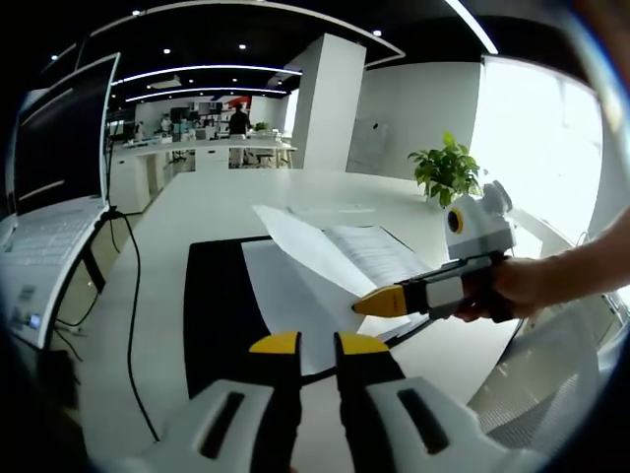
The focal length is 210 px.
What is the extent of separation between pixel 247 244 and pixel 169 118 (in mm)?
5938

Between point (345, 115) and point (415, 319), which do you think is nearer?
point (415, 319)

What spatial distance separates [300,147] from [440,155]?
2414 mm

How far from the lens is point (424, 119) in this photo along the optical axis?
233.1 cm

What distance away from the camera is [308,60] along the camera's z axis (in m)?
2.331

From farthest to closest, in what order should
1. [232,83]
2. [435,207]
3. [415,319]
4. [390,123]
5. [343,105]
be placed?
[232,83] → [390,123] → [343,105] → [435,207] → [415,319]

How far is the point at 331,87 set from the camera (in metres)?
2.378

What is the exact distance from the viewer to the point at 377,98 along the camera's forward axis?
117.61 inches

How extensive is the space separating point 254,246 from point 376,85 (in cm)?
396.1

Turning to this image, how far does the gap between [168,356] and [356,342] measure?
23.2cm

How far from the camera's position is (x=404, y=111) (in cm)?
259.9

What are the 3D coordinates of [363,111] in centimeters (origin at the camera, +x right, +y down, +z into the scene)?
(87.2, -235.9, 334.2)

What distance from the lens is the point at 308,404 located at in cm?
16.4

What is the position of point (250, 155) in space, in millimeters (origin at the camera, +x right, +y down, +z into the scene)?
(-1472, -1796, 4153)

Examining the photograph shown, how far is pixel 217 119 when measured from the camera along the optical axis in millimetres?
3970

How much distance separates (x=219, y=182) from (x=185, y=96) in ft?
22.252

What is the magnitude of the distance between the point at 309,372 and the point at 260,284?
16.3 centimetres

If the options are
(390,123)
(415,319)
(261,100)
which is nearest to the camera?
(415,319)

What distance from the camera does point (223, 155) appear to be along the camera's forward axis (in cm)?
203.2

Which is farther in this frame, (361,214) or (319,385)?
(361,214)

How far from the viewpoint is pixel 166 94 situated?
401.3 cm

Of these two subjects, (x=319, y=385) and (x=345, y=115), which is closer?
(x=319, y=385)

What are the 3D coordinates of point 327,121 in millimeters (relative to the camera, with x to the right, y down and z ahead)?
(141, -1653, 2656)
